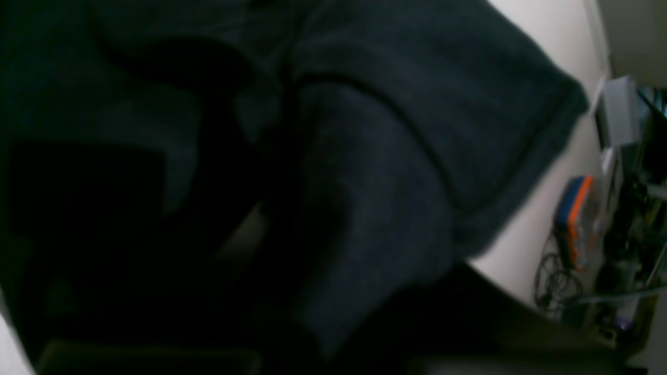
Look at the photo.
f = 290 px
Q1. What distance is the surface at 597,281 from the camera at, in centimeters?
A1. 75.2 cm.

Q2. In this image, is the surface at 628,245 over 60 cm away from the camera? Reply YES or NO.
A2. YES.

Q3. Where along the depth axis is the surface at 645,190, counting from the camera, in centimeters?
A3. 81.9 cm.

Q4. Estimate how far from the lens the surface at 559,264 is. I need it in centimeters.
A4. 54.0 cm.

